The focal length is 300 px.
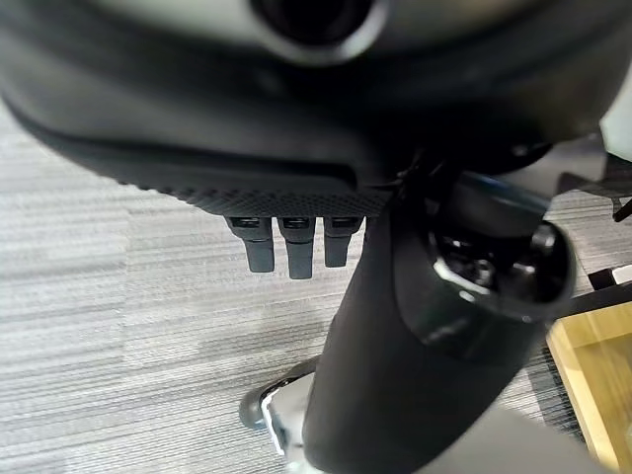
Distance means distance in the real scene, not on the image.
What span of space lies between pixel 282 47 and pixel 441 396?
6.8 centimetres

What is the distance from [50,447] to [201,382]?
0.732 feet

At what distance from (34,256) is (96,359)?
7.99 inches

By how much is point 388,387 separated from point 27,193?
0.708m

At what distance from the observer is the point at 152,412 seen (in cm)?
45.9

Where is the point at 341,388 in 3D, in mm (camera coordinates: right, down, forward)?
(3, 38, 80)

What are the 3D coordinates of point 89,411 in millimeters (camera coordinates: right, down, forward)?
(-362, 250, 446)

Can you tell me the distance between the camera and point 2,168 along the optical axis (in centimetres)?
51.8

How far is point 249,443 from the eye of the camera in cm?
46.0

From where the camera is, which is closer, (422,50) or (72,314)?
(422,50)

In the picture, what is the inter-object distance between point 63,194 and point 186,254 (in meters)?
0.235

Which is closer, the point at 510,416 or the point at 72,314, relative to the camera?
the point at 510,416

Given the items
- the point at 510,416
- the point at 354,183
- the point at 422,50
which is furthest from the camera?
the point at 510,416

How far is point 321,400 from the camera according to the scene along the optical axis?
90 millimetres

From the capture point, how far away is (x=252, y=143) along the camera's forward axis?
5.3 centimetres

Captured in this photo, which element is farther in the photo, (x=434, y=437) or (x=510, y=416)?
(x=510, y=416)

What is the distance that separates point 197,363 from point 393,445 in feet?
1.608

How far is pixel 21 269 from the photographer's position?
18.93 inches

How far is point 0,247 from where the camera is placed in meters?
0.484

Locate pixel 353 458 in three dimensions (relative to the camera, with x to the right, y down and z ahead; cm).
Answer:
(0.7, 6.1, 8.5)

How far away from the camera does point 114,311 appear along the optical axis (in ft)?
1.598

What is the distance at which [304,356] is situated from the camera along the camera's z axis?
19.79 inches

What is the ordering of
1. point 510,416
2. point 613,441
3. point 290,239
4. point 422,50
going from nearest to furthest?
point 422,50
point 510,416
point 290,239
point 613,441
